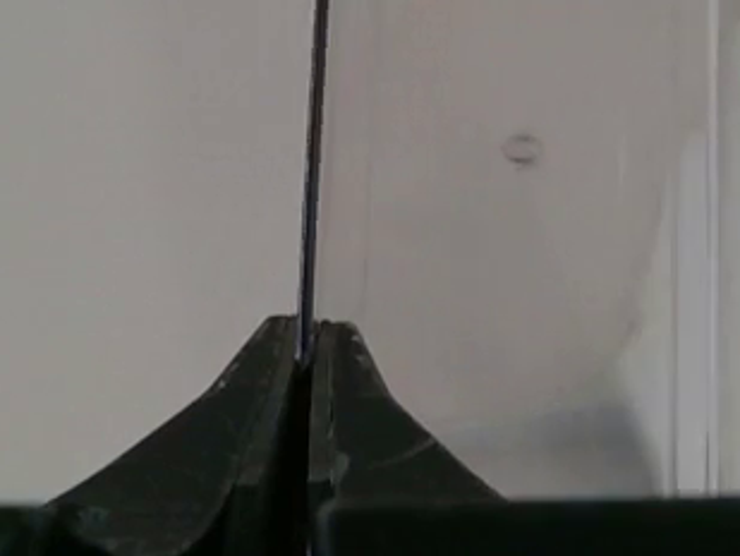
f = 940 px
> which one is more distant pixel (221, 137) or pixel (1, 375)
Pixel (1, 375).
